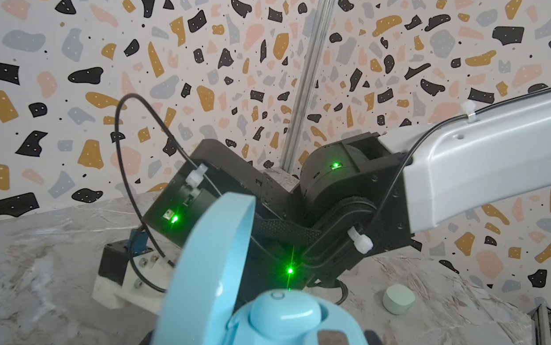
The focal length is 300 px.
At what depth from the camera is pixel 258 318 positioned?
0.074 metres

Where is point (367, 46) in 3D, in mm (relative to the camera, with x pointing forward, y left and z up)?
(793, -250, 316)

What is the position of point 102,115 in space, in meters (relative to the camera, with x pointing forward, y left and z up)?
(0.542, 0.300, 0.092)

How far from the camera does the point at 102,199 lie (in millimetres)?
601

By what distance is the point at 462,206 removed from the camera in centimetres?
18.7

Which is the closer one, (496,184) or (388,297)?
(496,184)

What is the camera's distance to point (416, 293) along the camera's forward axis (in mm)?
541

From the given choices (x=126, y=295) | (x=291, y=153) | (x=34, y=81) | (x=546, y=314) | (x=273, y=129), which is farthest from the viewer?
(x=291, y=153)

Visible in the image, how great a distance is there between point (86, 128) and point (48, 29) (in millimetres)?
147

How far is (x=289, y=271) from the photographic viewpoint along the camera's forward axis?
203mm

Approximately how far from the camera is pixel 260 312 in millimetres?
75

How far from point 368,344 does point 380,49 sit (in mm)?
819

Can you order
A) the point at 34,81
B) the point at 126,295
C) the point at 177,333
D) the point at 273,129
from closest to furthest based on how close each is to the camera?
the point at 177,333 → the point at 126,295 → the point at 34,81 → the point at 273,129

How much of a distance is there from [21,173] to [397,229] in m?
0.564

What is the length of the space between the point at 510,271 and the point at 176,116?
820mm

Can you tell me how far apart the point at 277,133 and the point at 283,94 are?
0.113m

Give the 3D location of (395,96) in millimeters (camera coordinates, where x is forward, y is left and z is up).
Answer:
(762, -317, 184)

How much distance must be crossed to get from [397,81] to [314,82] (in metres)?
0.249

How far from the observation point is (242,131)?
809 millimetres

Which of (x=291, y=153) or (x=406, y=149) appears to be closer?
(x=406, y=149)

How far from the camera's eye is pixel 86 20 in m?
0.472

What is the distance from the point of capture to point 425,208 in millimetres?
181

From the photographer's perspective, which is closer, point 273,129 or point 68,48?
point 68,48
